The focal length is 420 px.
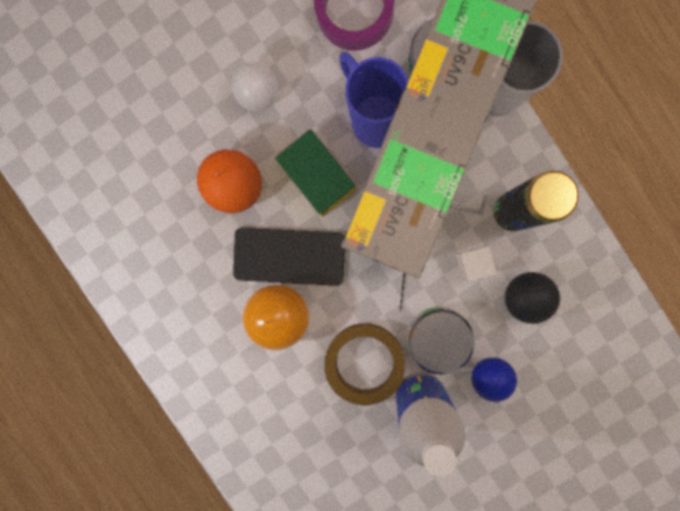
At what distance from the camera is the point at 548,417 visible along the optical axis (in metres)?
0.542

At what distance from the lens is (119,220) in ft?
1.983

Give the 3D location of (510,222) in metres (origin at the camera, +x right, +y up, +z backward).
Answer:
(0.205, 0.039, -0.501)

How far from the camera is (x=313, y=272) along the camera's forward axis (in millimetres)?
569

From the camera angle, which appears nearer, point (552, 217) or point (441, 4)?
point (441, 4)

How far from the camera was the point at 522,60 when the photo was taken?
1.673 ft

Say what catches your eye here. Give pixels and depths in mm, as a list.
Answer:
- can (537,201): 420 mm
- cup (529,68): 511 mm

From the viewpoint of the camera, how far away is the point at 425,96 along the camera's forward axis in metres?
0.253

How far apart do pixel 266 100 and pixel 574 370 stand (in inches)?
20.93

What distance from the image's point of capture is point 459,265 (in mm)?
553

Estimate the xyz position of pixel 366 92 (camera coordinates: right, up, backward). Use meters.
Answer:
(0.035, 0.204, -0.549)

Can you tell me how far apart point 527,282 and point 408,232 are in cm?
30.9

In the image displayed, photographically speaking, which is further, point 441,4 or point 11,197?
point 11,197

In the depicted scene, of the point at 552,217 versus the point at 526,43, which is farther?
the point at 526,43

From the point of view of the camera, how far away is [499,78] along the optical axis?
24.9 cm

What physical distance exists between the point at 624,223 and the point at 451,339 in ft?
3.130

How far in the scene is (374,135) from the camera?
517 mm

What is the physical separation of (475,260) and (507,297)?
6.0 centimetres
